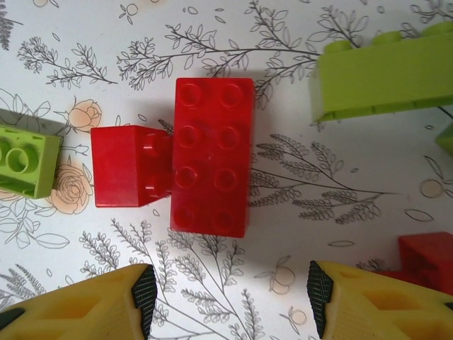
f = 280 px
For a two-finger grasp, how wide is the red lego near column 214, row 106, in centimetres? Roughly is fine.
3 centimetres
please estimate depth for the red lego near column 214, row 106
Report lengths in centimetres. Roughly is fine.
11 centimetres
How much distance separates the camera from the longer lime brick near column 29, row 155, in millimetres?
135 millimetres
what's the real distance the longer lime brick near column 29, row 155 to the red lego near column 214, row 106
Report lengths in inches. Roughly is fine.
4 inches
